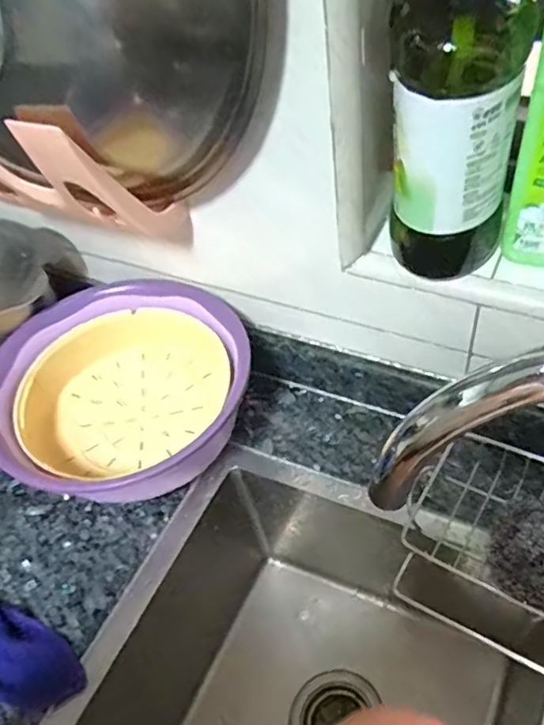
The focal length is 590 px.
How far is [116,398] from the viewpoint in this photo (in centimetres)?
72.3

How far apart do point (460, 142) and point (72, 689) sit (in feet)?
1.801

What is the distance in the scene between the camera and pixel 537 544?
14.58 inches

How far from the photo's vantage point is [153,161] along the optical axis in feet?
1.805

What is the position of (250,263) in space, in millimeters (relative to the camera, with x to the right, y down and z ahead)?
(-20, -108, 703)

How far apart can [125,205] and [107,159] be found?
4.5 centimetres

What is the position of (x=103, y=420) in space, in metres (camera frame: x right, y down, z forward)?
(-0.189, 0.071, 0.706)

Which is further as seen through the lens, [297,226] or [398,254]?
[297,226]

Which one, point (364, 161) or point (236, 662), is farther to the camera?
point (236, 662)

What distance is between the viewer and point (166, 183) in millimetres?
556

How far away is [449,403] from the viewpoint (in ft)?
0.860

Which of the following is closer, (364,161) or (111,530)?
(364,161)

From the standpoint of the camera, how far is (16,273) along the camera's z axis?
676 mm

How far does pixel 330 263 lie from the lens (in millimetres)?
695

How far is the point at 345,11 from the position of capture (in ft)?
1.342

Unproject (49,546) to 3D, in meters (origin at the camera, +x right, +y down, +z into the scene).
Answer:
(-0.221, 0.190, 0.614)

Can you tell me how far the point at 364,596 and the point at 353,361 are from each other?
1.040ft

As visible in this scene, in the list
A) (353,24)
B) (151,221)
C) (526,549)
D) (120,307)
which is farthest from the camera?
(120,307)

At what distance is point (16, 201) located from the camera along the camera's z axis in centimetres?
63.9

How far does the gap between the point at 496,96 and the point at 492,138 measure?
0.100ft

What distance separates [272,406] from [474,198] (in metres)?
0.333

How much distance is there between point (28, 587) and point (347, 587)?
0.368 meters

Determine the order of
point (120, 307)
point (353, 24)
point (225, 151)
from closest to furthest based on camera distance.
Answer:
1. point (353, 24)
2. point (225, 151)
3. point (120, 307)
